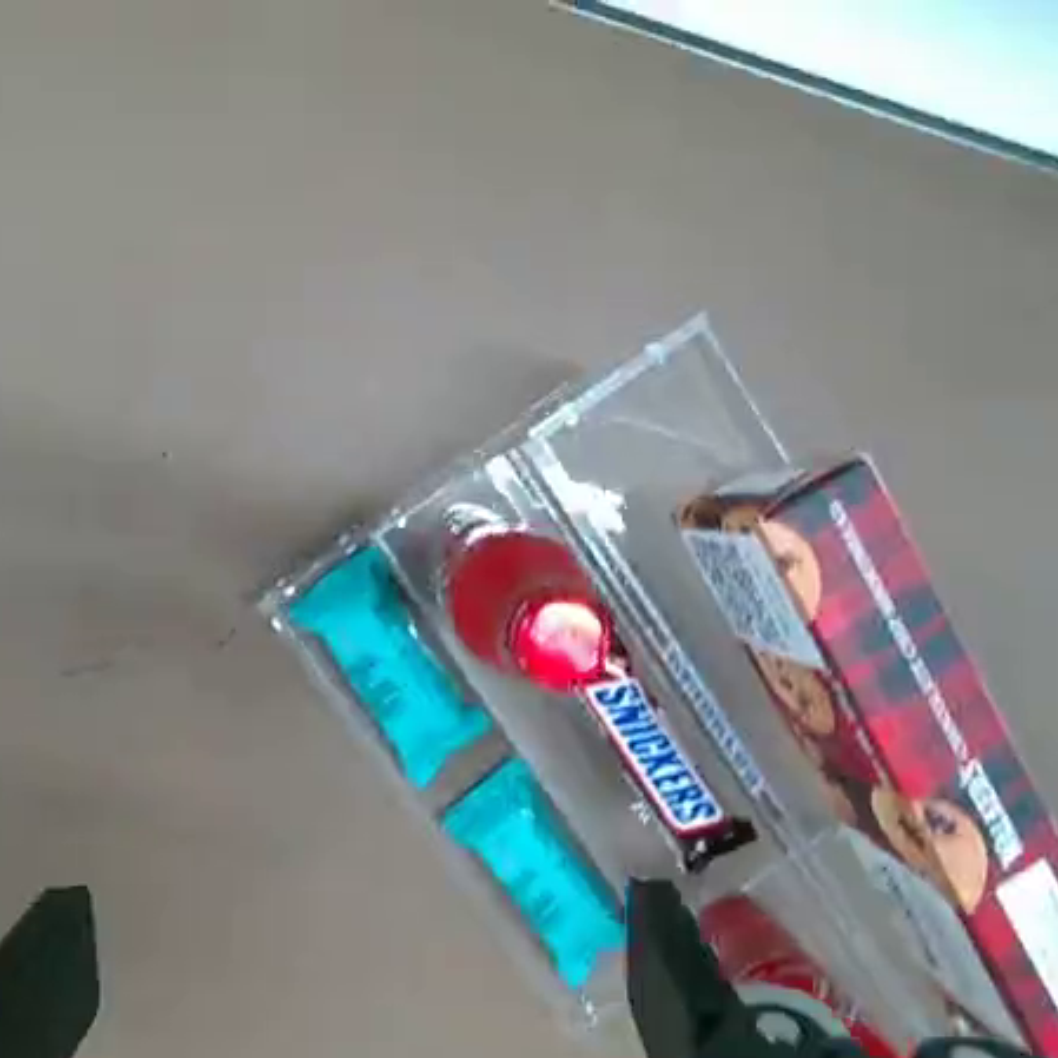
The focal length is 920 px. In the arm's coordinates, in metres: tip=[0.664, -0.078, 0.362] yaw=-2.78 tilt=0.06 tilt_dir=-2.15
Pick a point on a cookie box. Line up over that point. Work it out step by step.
Cookie box: at (807, 559)
Spot straight below the gripper: (378, 624)
Gap right in the picture ≈ 0.133 m
Gap up in the picture ≈ 0.045 m
Picture right, in the arm's axes = (cos(yaw), sin(yaw)) = (cos(-2.78), sin(-2.78)) = (-0.935, -0.354)
Picture up, in the arm's axes = (-sin(yaw), cos(yaw)) = (0.354, -0.935)
Move = gap right × picture right + gap up × picture up = 0.133 × (-0.935, -0.354) + 0.045 × (0.354, -0.935) = (-0.108, -0.089) m
New position = tip + move = (0.664, -0.078) + (-0.108, -0.089) = (0.556, -0.167) m
Distance to move = √((-0.108)² + (-0.089)²) = 0.140 m
Lined up already (within 0.02 m)? 0.140 ≥ 0.02, so no
